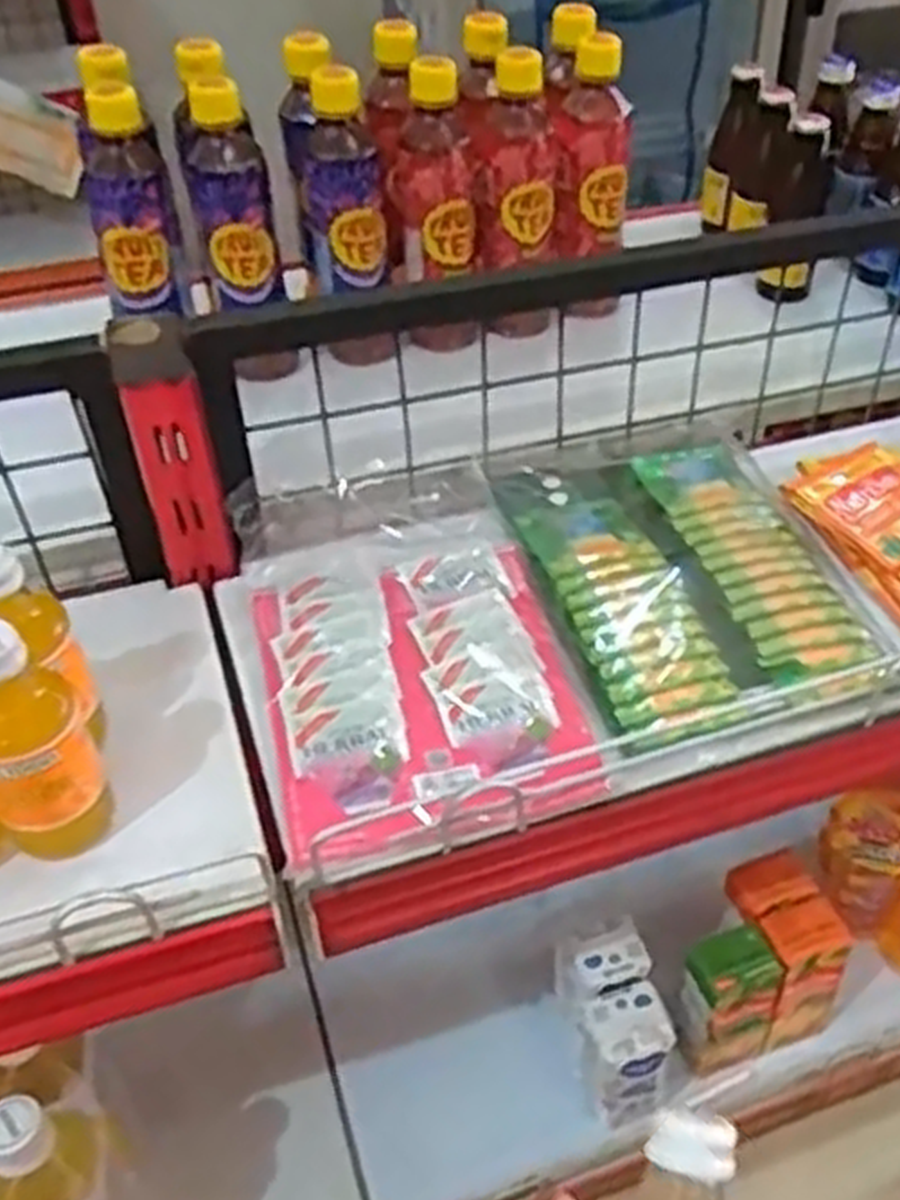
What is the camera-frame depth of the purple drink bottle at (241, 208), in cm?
77.4
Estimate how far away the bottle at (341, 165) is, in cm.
79.4
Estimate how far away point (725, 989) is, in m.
0.733
